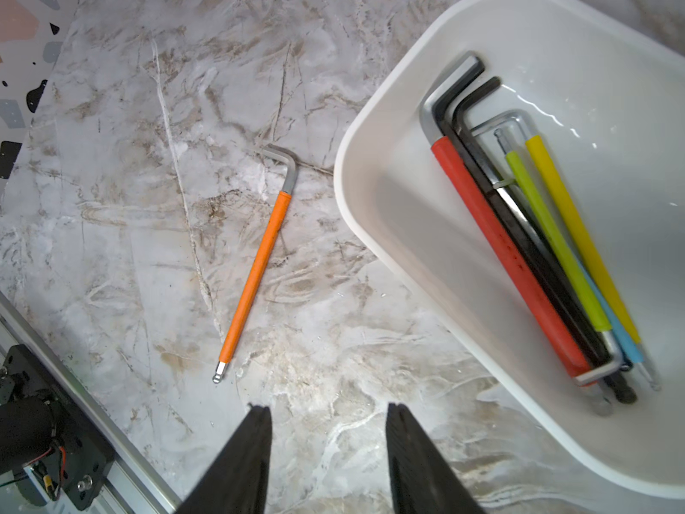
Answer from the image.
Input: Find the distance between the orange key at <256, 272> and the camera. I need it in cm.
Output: 26.0 cm or so.
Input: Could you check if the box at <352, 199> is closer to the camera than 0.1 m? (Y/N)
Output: N.
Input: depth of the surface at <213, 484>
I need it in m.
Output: 0.062 m.
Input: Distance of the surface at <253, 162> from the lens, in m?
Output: Roughly 0.279 m from the viewpoint.
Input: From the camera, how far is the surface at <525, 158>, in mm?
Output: 215 mm or so.
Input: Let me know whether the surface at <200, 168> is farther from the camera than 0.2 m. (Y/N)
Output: Y.
